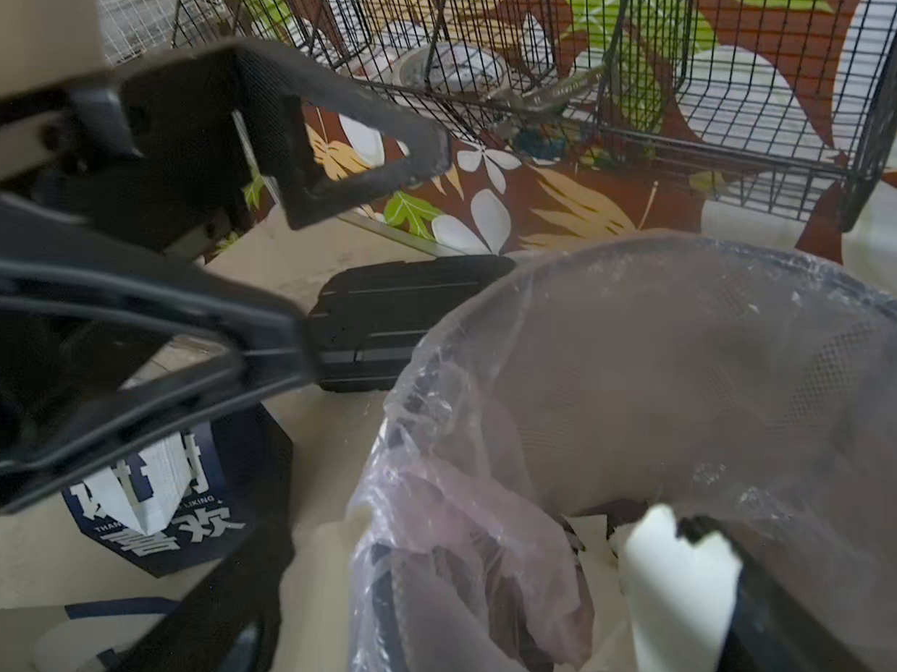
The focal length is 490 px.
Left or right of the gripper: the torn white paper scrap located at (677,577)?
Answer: Right.
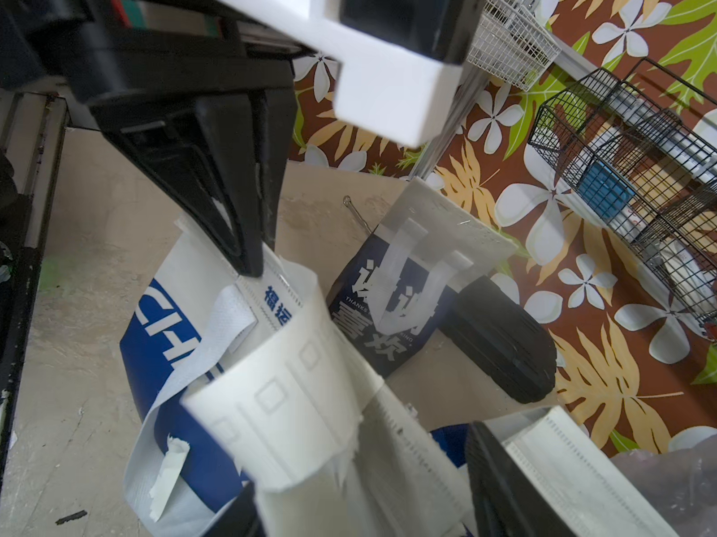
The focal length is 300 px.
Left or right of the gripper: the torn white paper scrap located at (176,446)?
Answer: Left.
